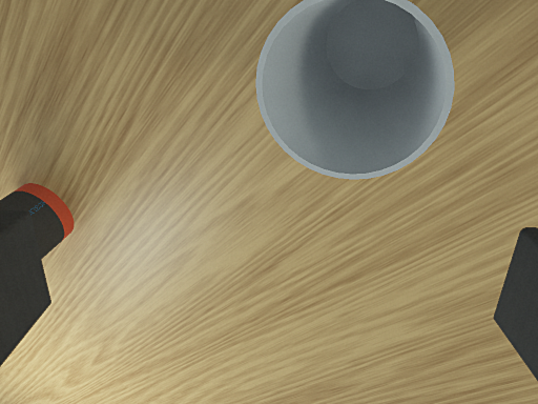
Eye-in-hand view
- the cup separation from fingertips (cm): 19.5
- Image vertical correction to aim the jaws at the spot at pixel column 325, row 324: down
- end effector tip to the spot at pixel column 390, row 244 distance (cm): 25.0
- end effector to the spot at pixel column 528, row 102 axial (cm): 16.5
